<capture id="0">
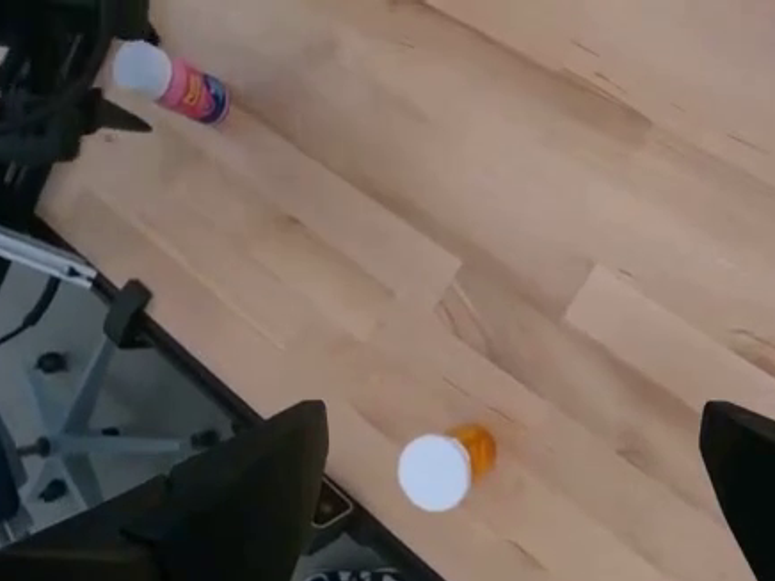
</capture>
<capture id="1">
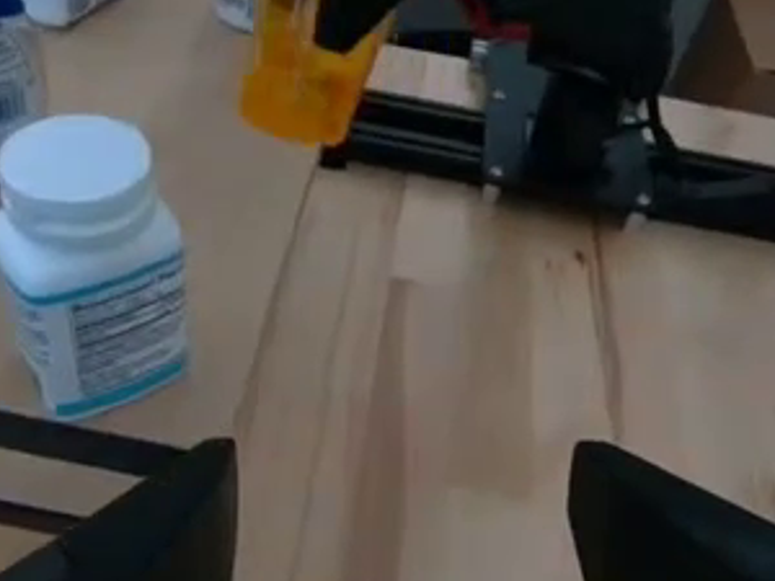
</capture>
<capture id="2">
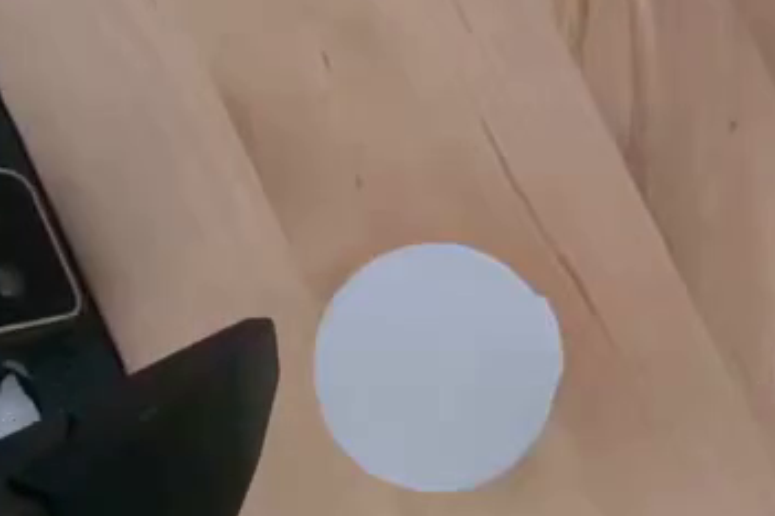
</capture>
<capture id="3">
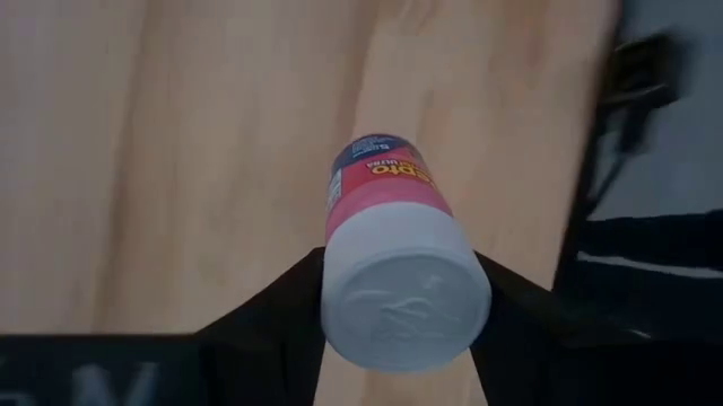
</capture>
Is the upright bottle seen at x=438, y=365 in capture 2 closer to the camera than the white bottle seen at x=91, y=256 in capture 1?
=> yes
